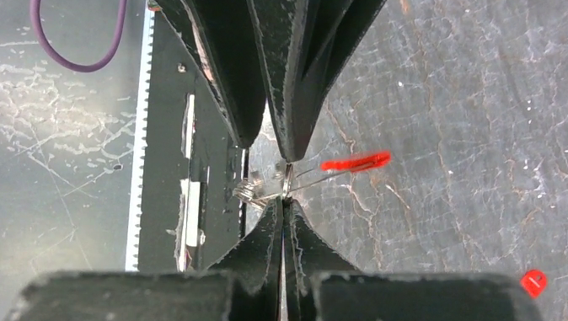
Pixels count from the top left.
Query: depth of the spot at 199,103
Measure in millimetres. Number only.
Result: 407
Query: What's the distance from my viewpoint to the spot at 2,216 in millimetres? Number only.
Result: 420
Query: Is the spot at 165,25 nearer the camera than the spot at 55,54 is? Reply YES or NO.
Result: NO
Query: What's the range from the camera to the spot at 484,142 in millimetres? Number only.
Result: 370
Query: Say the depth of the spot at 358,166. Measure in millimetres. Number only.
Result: 382
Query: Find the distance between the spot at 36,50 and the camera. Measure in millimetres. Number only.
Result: 436
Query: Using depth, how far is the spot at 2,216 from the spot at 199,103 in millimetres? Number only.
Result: 266
